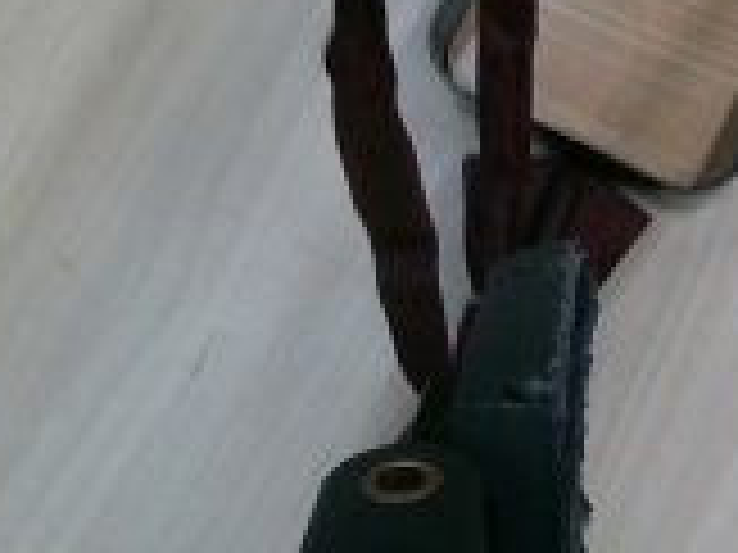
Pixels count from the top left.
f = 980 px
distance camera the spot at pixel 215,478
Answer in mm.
310

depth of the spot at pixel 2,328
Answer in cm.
33.1

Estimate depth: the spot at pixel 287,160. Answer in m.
0.319

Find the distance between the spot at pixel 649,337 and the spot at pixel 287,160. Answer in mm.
125

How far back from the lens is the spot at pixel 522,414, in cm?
7.6

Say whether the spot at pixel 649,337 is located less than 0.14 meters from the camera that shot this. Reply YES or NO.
NO

